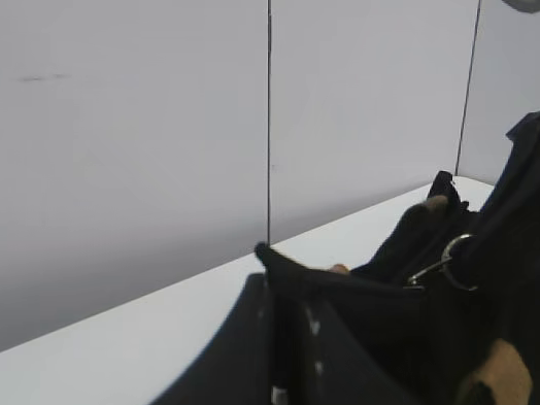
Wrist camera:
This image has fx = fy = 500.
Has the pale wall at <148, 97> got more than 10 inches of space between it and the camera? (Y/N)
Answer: Y
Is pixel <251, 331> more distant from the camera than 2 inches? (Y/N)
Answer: Y
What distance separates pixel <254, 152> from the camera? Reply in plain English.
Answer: Somewhere near 24.9 inches.
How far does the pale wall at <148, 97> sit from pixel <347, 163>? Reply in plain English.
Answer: Around 12.6 inches, point to point.
